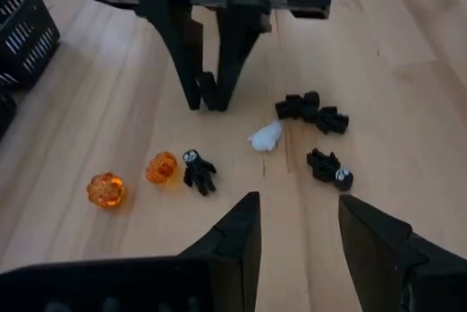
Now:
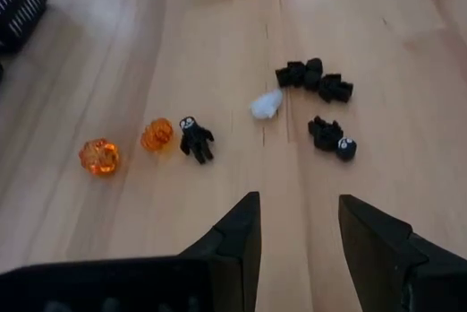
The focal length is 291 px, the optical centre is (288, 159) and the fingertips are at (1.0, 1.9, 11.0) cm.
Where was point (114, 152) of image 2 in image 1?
[120, 186]
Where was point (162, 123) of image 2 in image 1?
[166, 156]
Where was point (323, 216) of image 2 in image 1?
[321, 241]
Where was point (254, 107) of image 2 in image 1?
[254, 140]
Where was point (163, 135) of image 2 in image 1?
[167, 168]
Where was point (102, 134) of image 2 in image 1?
[108, 169]
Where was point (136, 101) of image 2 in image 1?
[141, 136]
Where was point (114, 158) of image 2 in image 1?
[120, 192]
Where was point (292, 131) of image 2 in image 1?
[292, 162]
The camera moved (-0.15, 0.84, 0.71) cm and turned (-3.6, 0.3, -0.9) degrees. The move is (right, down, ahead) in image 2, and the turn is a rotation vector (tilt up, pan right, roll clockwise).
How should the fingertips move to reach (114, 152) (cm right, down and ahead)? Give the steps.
Match in image 1: (120, 186)
Lens distortion: small
Corrected for the turn = (120, 186) rotated by (3.6, -0.3, 0.9) degrees = (118, 165)
Shift in y = 165 − 152 = 13 px
Pixels from centre = 165 − 159 = 6 px
Depth = (focal length × move down − pixels from centre × move ahead) / shift = (291 × 0.84 − 6 × 0.71) / 13 = (244.44 − 4.26) / 13 = 240.18 / 13 = 18.5 cm
Right of the camera = (x − centre x) × depth / focal length = (114 − 288) × 18.5 / 291 = -11.1 cm
Down from the camera = (y − centre y) × depth / focal length = (152 − 159) × 18.5 / 291 = -0.4 cm
Offset = (right, down, depth) − fingertips = (-11.1, -0.4, 18.5) − (1.0, 1.9, 11.0) = (-12.1, -2.3, 7.5) cm
Between the fingers? no
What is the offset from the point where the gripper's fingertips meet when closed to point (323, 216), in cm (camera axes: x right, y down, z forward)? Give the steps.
Match in image 1: (321, 241)
Lens distortion: small
Corrected for the turn = (321, 241) rotated by (3.6, -0.3, 0.9) degrees = (318, 222)
Shift in y = 222 − 216 = 6 px, too small to triangulate
Estimated depth ≈ 15.9 cm
Right of the camera = (x − centre x) × depth / focal length = (323 − 288) × 15.9 / 291 = 1.9 cm
Down from the camera = (y − centre y) × depth / focal length = (216 − 159) × 15.9 / 291 = 3.1 cm
Offset = (right, down, depth) − fingertips = (1.9, 3.1, 15.9) − (1.0, 1.9, 11.0) = (0.9, 1.2, 4.9) cm
Between the fingers? no
